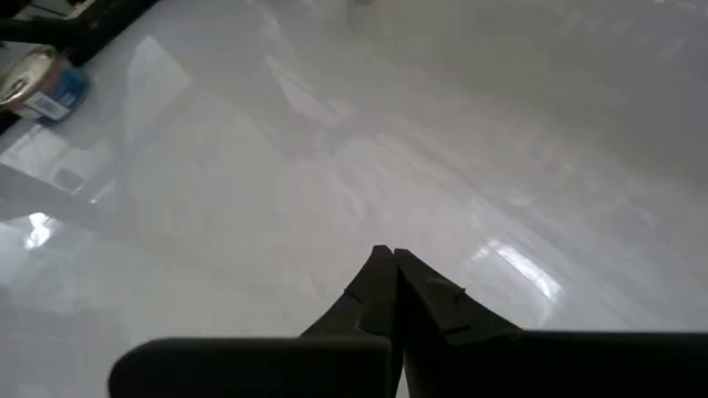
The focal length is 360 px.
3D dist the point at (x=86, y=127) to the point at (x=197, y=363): 460 mm
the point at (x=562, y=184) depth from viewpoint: 192 mm
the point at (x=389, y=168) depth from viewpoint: 233 mm
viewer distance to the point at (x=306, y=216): 238 mm
